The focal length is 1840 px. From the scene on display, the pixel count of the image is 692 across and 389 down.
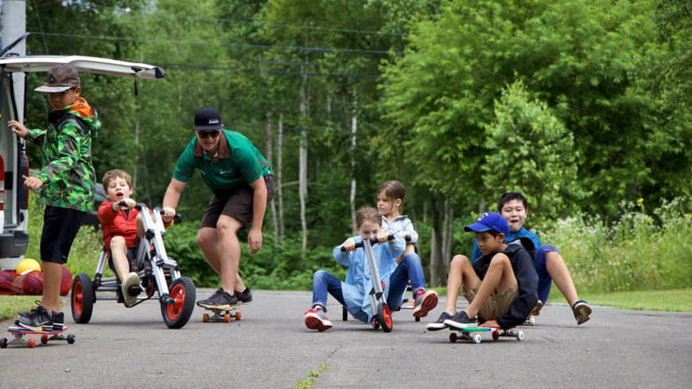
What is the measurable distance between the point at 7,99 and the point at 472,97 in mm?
31758

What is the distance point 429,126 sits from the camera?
2098 inches

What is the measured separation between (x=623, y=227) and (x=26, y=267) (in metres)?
14.8

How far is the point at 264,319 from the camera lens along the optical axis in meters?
17.9

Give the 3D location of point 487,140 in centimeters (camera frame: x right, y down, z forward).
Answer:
(342, -130, 4428)

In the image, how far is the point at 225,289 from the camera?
16.3m

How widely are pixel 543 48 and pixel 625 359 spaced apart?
41291 millimetres

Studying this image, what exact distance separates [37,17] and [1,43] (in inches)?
1305

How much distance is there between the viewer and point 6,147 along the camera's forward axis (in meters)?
21.5

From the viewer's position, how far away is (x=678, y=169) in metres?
56.4

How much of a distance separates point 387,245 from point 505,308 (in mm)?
2292

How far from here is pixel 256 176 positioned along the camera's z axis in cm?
1639

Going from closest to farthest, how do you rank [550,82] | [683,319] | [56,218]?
[56,218]
[683,319]
[550,82]

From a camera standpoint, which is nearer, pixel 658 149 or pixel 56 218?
pixel 56 218

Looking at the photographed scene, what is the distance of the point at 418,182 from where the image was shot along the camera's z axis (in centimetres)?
6887

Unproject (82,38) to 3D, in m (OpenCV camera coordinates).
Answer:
(-8.94, -5.29, 62.34)

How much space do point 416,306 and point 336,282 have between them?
0.77 meters

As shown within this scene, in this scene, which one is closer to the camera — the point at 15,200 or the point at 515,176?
the point at 15,200

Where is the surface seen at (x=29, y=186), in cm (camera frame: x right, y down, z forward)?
(-200, -5, 1165)

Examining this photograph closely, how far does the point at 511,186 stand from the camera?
41.0 meters

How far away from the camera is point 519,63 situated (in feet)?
176

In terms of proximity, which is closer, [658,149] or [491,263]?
[491,263]

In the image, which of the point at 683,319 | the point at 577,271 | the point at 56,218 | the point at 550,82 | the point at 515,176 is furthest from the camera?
the point at 550,82
